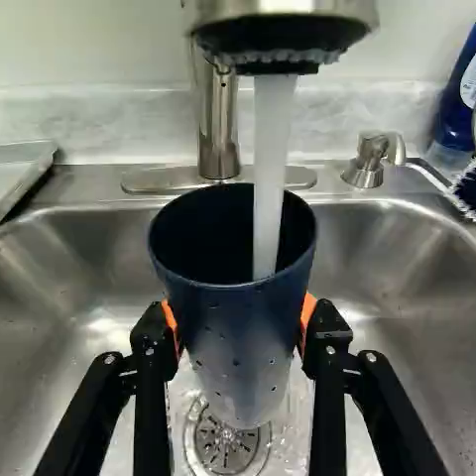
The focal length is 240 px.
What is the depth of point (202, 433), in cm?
26.4
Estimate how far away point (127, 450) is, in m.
0.26
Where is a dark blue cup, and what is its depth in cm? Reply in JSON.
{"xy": [234, 318], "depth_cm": 8.5}
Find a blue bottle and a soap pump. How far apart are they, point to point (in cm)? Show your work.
Blue bottle: at (467, 110), depth ≈ 29.3 cm
Soap pump: at (368, 164), depth ≈ 30.2 cm
Gap in the image plane ≈ 14.4 cm
Depth gap = 30.2 − 29.3 = 0.9 cm
Straight-line distance = √(gap in the image plane² + depth gap²) = √(14.4² + 0.9²) = 14.4 cm
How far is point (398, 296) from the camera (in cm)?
33.5
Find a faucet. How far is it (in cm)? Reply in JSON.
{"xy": [219, 124], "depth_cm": 23.4}
